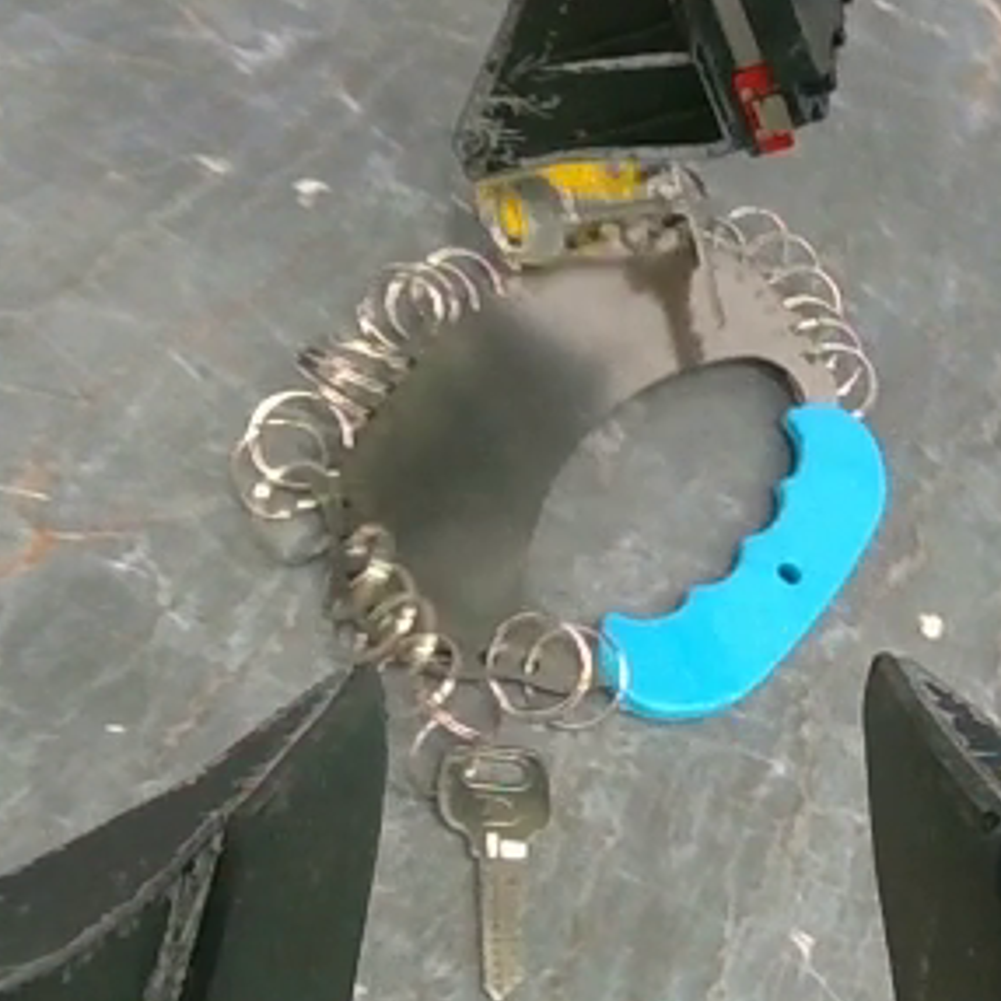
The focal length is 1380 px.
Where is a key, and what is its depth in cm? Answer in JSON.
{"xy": [491, 792], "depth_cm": 28.8}
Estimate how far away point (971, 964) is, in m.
0.10
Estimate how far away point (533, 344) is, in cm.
35.9
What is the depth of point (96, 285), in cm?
32.8
